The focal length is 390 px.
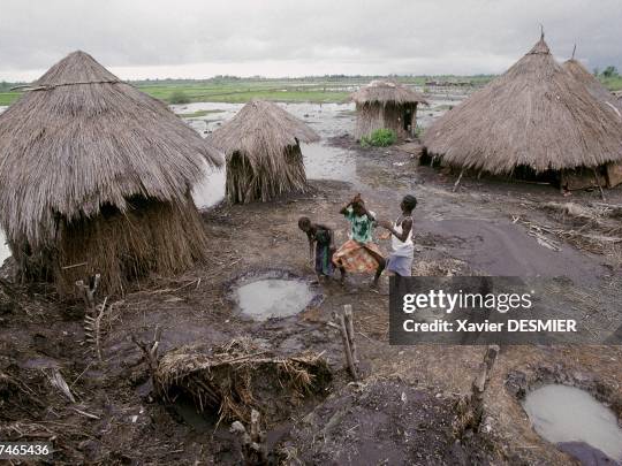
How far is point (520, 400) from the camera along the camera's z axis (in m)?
3.73

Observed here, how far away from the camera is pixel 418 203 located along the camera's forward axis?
957 cm

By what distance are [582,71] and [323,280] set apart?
49.8 ft

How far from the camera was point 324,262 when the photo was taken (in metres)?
5.71

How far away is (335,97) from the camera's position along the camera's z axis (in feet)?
144

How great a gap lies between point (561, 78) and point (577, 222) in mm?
5178

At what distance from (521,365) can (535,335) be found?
735mm

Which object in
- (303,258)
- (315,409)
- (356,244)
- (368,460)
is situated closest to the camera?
(368,460)

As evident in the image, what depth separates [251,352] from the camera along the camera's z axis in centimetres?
384

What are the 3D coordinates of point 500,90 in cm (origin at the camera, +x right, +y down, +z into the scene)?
(562, -423, 1128)

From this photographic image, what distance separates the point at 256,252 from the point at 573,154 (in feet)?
26.4

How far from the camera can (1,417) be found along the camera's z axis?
314cm

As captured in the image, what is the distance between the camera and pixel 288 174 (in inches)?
412

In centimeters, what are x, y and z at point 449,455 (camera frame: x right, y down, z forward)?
(112, 178, 307)

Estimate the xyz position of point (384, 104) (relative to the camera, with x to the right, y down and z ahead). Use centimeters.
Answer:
(328, -576, 1721)

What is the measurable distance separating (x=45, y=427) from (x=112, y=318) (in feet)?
7.56

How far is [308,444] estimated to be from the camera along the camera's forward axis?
328 centimetres

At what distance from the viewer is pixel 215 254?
280 inches

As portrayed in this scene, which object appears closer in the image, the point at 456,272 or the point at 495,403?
the point at 495,403

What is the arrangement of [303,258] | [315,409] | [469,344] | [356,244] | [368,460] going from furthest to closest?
[303,258] → [356,244] → [469,344] → [315,409] → [368,460]

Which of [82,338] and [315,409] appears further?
[82,338]

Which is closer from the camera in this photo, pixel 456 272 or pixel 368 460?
pixel 368 460

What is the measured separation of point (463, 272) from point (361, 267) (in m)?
1.97
